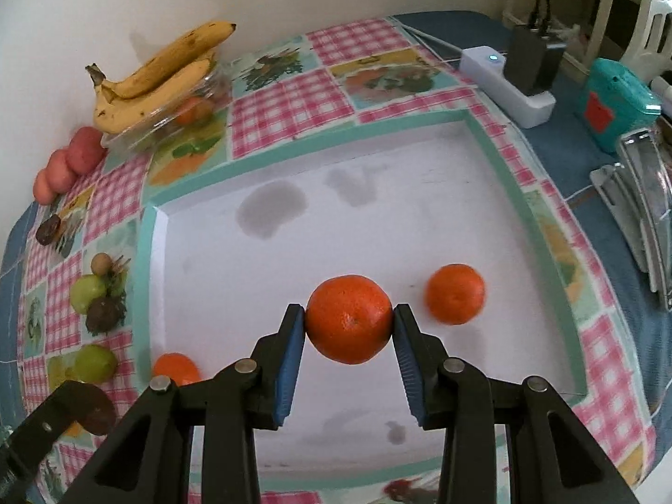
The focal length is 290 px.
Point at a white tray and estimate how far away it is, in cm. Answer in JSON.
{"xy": [394, 207], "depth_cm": 20.7}
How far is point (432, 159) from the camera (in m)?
0.22
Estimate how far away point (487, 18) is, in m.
0.35
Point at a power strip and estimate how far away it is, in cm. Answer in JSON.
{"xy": [483, 63], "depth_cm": 24.1}
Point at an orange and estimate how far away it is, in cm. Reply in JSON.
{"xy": [348, 313], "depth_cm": 11.0}
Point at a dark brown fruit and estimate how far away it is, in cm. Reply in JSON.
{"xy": [106, 313], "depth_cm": 18.9}
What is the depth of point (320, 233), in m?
0.21
